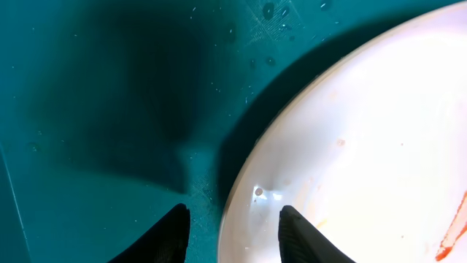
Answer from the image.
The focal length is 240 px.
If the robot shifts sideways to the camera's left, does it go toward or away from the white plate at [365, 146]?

away from

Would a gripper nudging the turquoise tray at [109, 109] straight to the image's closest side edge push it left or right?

left

